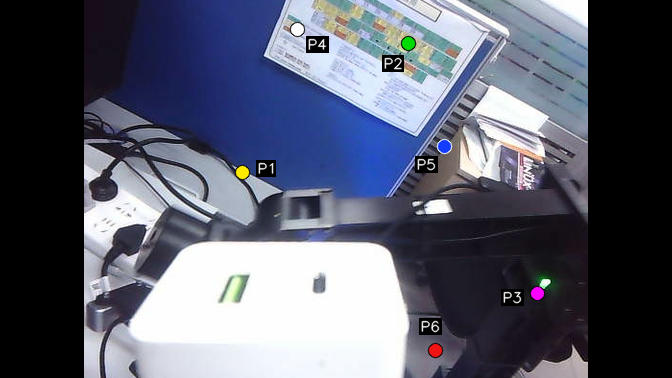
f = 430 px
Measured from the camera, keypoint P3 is 0.376 m away.
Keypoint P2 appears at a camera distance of 0.675 m.
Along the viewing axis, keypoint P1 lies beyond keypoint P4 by 0.166 m.
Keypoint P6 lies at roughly 1.770 m from the camera.
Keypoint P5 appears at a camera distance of 2.045 m.
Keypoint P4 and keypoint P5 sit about 1.465 m from each other.
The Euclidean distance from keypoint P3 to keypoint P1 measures 0.615 m.
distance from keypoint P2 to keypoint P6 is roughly 1.431 m
